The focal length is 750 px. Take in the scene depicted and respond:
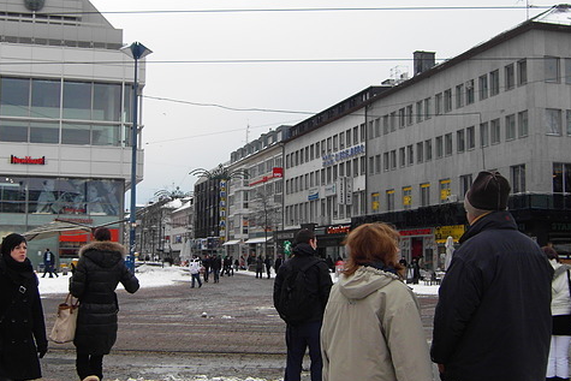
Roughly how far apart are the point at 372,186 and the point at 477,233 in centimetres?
6117

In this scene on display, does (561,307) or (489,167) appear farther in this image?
(489,167)

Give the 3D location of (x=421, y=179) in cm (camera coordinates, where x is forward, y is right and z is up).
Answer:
(5659, 1002, 80)

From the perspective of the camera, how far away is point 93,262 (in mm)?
6898

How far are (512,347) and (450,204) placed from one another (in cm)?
4897

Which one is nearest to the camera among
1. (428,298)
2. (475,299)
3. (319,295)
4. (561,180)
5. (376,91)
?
(475,299)

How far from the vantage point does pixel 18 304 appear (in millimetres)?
5742

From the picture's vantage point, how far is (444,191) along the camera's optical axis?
53.3 m

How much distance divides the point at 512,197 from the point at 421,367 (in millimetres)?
44379

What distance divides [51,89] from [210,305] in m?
30.7

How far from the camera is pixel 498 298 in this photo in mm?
3681

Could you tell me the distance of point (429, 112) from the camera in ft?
184

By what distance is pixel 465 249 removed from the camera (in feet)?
12.4

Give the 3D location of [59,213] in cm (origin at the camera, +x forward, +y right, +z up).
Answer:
(5020, -1548, -157)

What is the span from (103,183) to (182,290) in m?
18.4

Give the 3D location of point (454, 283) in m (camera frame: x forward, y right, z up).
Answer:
(3.71, 0.82, -0.45)

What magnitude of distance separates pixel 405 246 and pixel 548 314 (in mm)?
55063

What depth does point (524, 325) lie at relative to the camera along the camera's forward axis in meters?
3.70

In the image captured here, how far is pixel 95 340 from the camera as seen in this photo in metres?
6.81

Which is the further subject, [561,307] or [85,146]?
[85,146]

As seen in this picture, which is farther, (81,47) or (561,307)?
(81,47)

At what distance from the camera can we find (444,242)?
51.8 m

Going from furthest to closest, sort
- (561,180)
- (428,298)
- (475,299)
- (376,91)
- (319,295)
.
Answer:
(376,91) → (561,180) → (428,298) → (319,295) → (475,299)
